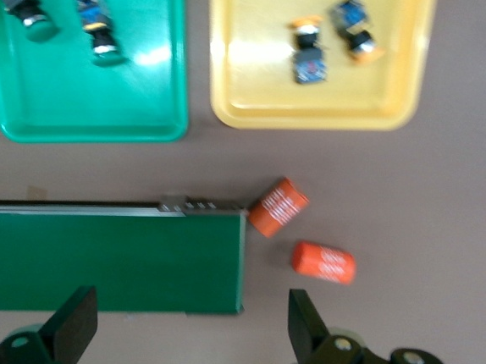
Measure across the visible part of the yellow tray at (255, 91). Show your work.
Physical size ~ 27.1 cm
Opposite edges: (211, 51), (426, 51)
Apparent size = 426 - 211 = 215 px
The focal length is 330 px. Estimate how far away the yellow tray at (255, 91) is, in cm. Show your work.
Depth = focal length * physical size / apparent size = 330 * 27.1 / 215 = 41.6 cm
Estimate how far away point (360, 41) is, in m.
0.399
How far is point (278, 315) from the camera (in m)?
0.546
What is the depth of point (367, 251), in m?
0.514
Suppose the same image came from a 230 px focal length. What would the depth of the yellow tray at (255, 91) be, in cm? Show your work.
Depth = focal length * physical size / apparent size = 230 * 27.1 / 215 = 29.0 cm
